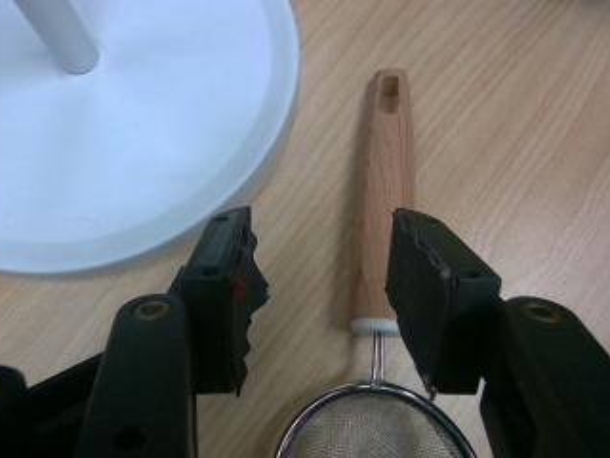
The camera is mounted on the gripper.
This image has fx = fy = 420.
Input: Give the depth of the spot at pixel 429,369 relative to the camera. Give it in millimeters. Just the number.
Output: 83
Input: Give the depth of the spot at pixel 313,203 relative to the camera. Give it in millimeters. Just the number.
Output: 187
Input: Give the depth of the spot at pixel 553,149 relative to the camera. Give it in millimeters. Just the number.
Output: 199
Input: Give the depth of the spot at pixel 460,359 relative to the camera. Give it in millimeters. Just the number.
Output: 79
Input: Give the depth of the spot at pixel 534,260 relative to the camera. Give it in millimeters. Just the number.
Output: 182
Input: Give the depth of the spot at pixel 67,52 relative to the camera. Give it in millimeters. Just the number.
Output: 180
